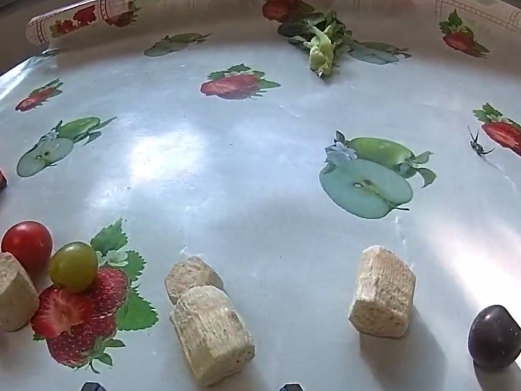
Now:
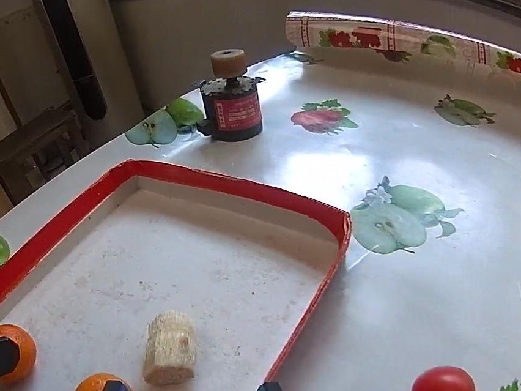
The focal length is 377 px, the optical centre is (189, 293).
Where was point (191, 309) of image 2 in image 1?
out of view
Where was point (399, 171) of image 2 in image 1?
[75, 112]
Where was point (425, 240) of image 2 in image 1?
[70, 152]
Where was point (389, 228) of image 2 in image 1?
[45, 156]
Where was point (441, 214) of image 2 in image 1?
[93, 128]
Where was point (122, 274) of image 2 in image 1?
out of view
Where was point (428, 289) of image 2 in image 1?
[58, 184]
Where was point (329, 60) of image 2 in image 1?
[72, 46]
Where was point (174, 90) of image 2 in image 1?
hidden
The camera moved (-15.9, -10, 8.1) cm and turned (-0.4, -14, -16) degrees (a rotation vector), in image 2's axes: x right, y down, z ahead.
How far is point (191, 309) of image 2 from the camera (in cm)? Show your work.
In image 1: out of view, so can't triangulate
Estimated depth ≈ 23.4 cm
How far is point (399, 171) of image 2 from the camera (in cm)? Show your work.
In image 1: (75, 112)
Lens distortion: too large to triangulate
Estimated depth ≈ 28.2 cm
